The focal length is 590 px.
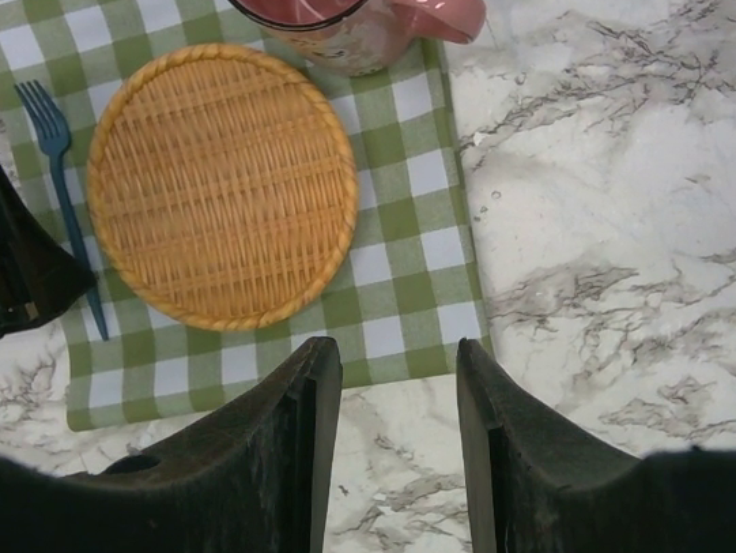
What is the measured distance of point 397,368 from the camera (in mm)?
380

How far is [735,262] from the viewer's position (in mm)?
348

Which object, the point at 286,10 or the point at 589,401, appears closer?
the point at 286,10

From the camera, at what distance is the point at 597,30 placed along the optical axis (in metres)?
0.344

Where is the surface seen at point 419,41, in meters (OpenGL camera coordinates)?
(0.032, 0.143, -0.358)

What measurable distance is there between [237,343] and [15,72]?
0.778 feet

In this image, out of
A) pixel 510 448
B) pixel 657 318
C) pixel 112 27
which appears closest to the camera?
pixel 510 448

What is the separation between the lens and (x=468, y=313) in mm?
369

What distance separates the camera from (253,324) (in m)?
0.387

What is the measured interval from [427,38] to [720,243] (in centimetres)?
22.0

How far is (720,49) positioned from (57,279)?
0.426 m

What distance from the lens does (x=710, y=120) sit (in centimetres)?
33.9

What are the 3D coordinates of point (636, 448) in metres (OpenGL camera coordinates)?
(0.178, -0.115, -0.377)

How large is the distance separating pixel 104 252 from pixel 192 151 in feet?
0.331

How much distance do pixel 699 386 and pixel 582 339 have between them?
0.081 metres

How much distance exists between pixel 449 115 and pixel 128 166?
0.210 meters

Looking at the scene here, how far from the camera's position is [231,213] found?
0.394 metres

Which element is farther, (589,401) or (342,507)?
(342,507)

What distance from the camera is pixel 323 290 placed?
1.301 ft

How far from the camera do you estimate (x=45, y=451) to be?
463 millimetres

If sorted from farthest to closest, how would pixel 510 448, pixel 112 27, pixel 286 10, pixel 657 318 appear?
pixel 112 27 > pixel 657 318 > pixel 286 10 > pixel 510 448

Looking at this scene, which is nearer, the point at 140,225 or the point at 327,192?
the point at 327,192

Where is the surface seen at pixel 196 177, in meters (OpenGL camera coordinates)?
(-0.111, 0.064, -0.395)
